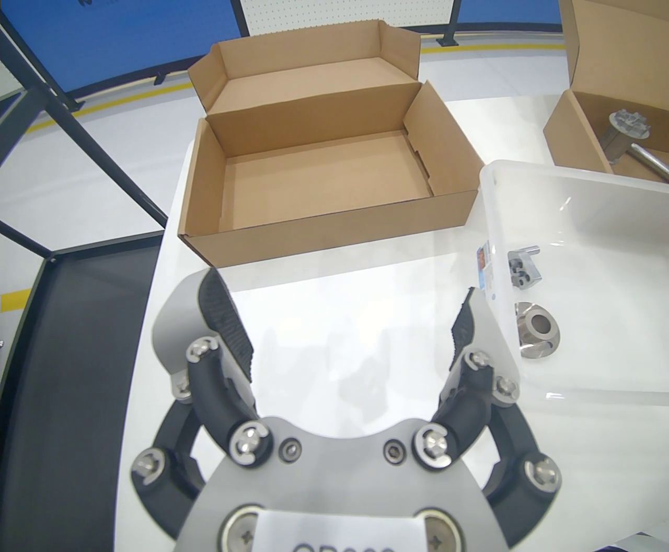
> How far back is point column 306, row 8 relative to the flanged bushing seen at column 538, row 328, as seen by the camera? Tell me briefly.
Something like 978 millimetres.
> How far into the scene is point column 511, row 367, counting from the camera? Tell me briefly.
Approximately 84 millimetres.
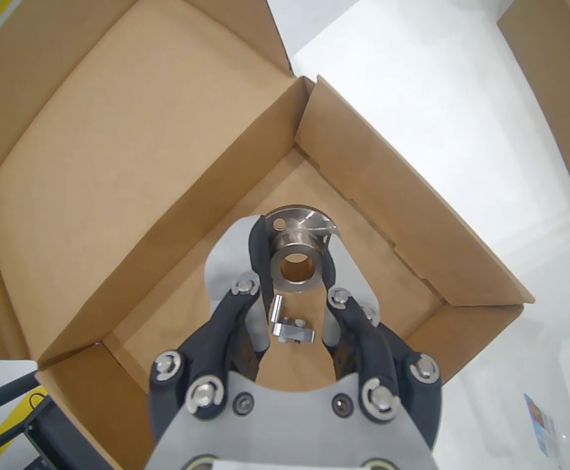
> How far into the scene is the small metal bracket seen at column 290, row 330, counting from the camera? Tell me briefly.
Approximately 206 millimetres.
